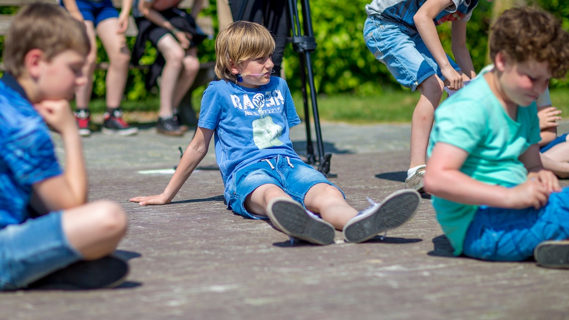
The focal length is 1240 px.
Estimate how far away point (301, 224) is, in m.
4.922
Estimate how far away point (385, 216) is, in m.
4.922
